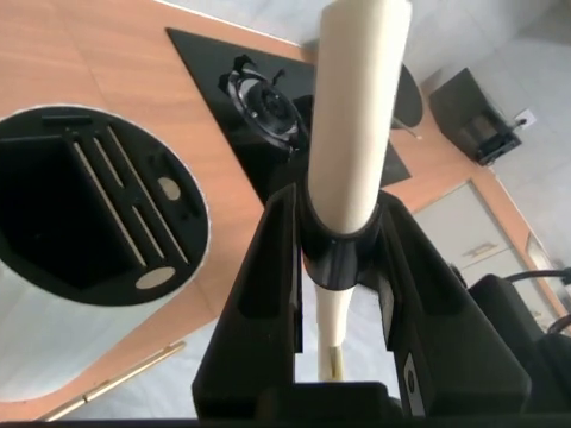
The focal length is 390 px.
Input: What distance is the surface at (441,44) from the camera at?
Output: 140 cm, roughly.
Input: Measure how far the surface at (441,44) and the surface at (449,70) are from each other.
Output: That's roughly 28 cm.
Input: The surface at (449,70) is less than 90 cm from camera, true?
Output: No
